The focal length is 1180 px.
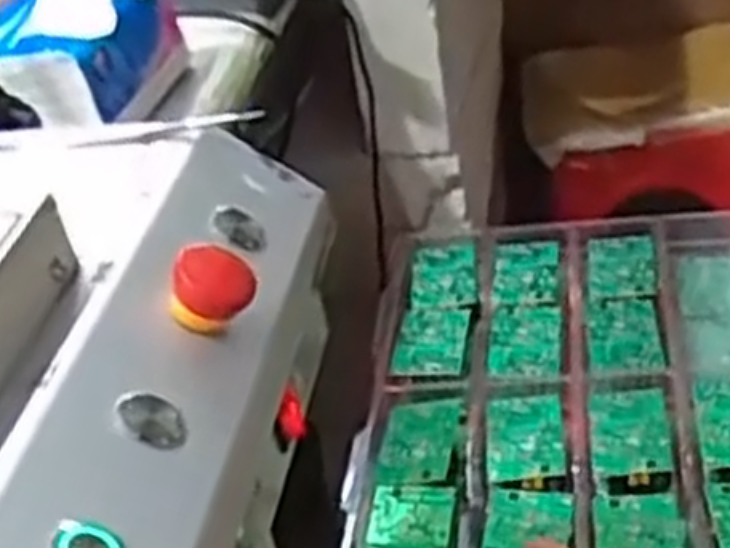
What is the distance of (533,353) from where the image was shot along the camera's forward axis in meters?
0.985

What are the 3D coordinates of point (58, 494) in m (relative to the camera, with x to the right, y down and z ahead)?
(-0.089, 0.066, 0.362)

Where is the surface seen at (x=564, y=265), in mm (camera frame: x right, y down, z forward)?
(184, -9, 1085)

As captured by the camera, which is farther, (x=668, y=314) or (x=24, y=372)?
(x=668, y=314)

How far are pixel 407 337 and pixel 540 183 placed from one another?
0.495 m

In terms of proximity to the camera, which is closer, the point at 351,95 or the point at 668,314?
the point at 668,314

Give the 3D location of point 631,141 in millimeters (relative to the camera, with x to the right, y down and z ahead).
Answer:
(323, -160, 1423)

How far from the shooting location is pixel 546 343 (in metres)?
0.993

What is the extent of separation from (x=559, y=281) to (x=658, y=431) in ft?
0.767

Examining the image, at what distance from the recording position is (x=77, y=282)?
0.442 meters

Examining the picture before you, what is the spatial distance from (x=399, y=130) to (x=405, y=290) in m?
0.181

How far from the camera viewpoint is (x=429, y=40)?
111.1 cm

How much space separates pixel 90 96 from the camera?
82.8 cm

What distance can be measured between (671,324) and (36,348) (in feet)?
2.300

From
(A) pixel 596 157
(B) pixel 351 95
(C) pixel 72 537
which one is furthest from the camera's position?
(A) pixel 596 157

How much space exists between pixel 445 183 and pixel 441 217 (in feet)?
0.143

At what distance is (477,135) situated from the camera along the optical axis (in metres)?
1.454

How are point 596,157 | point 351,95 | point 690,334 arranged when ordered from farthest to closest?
point 596,157 → point 351,95 → point 690,334

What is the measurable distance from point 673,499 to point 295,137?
52.4 cm

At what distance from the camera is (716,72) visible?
146.6 centimetres

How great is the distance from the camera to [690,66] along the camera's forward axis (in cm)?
149.5

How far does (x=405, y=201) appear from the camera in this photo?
4.076ft
